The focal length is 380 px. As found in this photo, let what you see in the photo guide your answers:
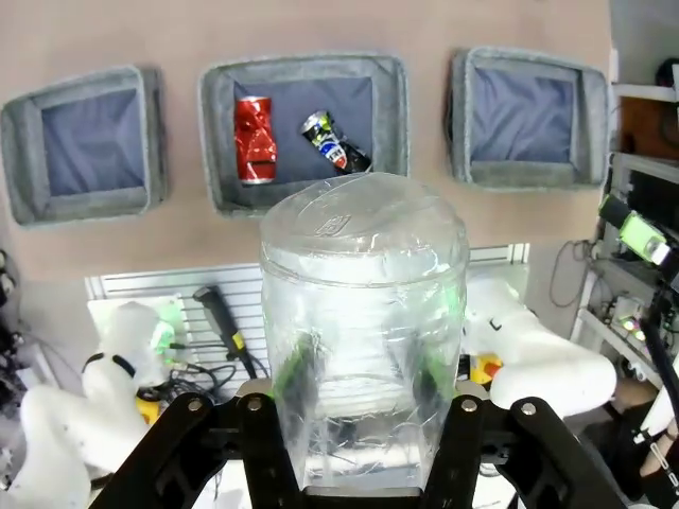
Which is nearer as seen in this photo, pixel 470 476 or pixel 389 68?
pixel 470 476

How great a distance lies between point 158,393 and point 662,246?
1.041 m

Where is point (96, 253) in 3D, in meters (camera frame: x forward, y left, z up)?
(0.599, 0.449, 0.010)

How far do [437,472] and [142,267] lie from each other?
662mm

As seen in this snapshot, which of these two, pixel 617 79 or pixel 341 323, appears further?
pixel 617 79

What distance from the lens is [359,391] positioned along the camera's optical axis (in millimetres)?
83

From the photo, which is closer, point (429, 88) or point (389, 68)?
point (389, 68)

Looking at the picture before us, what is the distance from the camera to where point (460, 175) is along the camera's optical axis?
56.2 cm

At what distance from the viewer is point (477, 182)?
1.882 feet

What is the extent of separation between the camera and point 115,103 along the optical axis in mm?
502

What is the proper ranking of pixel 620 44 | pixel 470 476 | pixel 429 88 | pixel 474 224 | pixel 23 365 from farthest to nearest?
1. pixel 23 365
2. pixel 620 44
3. pixel 474 224
4. pixel 429 88
5. pixel 470 476

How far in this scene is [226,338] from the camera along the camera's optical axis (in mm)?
818

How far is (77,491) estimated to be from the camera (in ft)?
1.256

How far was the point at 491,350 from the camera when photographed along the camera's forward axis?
750mm

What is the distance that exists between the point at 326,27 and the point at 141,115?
0.973 ft

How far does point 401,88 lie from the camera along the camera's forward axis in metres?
0.495

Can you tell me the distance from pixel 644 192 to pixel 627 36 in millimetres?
808

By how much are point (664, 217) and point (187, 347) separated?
201.1cm

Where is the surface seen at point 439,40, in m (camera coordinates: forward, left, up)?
(0.528, -0.152, 0.346)

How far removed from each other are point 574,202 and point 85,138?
90.2 cm

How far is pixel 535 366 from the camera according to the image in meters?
0.567

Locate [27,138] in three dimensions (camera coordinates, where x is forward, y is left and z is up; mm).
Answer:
(480, 549, 210)

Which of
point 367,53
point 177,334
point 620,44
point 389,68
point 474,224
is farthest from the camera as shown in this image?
point 620,44
